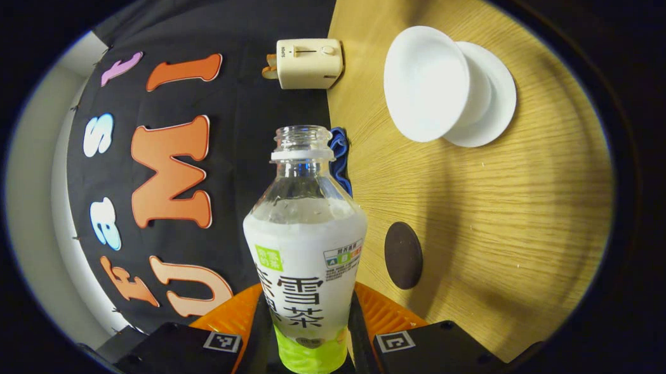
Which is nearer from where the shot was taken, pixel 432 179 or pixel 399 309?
pixel 399 309

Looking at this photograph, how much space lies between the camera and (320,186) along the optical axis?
0.292ft

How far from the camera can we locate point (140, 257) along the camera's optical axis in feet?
1.392

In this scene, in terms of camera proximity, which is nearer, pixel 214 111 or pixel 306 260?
pixel 306 260

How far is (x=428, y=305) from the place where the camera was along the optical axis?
162mm

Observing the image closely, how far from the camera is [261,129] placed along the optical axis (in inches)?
20.66

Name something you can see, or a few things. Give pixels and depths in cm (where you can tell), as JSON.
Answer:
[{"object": "dark round coaster", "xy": [403, 255], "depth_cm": 23.4}, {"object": "white porcelain teacup", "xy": [432, 83]}, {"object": "clear plastic water bottle", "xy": [305, 245]}]

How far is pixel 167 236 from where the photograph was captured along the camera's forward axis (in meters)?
0.442

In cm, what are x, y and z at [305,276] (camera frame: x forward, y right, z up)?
(7.7, -1.1, -4.2)

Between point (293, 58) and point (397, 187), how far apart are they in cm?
37.4

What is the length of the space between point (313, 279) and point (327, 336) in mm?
60

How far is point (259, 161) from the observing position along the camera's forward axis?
1.695 feet

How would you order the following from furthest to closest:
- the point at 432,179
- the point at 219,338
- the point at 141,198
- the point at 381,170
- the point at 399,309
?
1. the point at 141,198
2. the point at 381,170
3. the point at 432,179
4. the point at 399,309
5. the point at 219,338

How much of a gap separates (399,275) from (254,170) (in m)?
0.446

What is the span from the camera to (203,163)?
18.46 inches

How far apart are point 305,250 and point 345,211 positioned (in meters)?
0.025

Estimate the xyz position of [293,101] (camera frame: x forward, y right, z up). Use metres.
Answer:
(0.563, -0.112, 0.301)

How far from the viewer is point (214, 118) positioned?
1.590 feet
